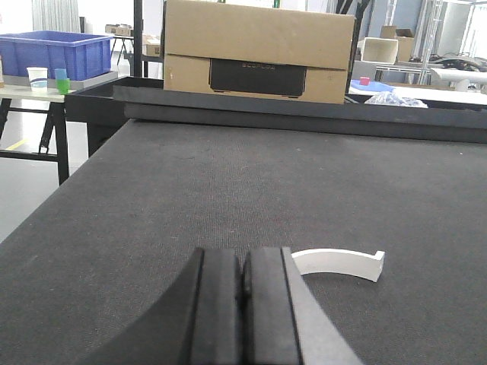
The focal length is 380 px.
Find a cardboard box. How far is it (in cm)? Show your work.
Location: (232, 49)
Endpoints: (165, 44), (348, 59)
Size in the image = √((348 - 165)² + (59 - 44)²) = 184 px
Real size ≈ 45.2 cm
Distance from the camera = focal length × real size / size in the image = 380 × 45.2 / 184 = 93.3 cm
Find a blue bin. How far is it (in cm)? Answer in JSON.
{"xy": [81, 53], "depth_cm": 148.1}
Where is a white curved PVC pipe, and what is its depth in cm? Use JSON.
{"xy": [320, 260], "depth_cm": 39.2}
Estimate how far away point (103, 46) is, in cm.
166.6
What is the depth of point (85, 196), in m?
0.53
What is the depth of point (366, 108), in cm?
95.1
